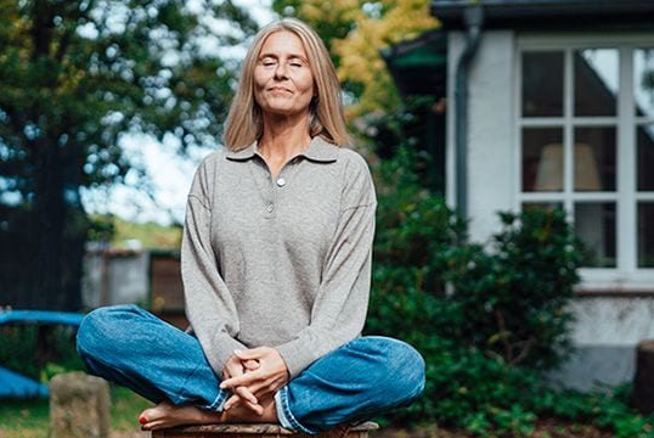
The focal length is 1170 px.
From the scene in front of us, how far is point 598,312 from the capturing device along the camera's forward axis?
8982mm

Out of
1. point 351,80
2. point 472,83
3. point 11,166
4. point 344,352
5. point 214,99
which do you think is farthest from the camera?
point 351,80

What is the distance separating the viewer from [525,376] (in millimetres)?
8221

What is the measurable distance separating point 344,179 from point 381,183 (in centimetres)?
603

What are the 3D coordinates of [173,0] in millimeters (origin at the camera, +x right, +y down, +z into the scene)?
(-1684, -2392, 12961)

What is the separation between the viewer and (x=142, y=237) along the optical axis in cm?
4093

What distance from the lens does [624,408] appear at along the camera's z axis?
26.8ft

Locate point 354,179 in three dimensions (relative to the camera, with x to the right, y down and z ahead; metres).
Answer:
(0.08, -0.12, 3.45)

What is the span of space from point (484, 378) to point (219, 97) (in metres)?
6.18

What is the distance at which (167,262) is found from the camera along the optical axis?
18.3 meters

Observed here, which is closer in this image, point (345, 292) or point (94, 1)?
point (345, 292)

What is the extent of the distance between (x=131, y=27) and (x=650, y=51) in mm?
5780

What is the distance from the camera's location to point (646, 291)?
8916 mm

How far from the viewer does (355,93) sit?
83.4 feet

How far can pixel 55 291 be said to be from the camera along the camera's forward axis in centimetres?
1114

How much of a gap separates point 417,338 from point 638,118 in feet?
9.18

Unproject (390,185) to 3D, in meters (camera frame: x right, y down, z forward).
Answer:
(0.51, -0.27, 9.37)

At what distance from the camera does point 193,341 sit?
3.18 metres

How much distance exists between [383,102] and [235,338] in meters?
18.8

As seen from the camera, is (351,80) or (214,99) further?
(351,80)

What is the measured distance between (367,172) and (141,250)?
51.8ft

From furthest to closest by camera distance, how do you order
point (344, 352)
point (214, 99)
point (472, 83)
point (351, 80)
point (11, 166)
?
point (351, 80), point (214, 99), point (11, 166), point (472, 83), point (344, 352)

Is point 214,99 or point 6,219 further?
point 214,99
